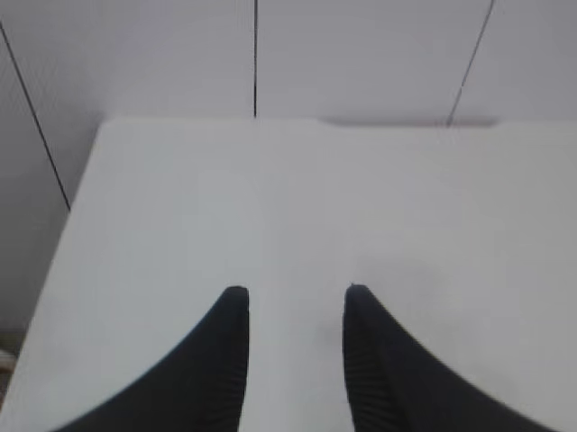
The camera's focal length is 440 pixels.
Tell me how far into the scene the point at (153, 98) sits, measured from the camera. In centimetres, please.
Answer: 78.7 cm
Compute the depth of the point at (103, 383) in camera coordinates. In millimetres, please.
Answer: 466 mm
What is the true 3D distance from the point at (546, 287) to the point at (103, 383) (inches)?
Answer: 22.3 in
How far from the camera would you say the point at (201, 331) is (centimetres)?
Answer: 9.2 cm
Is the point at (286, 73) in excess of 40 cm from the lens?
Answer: Yes
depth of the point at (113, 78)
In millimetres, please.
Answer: 751 mm
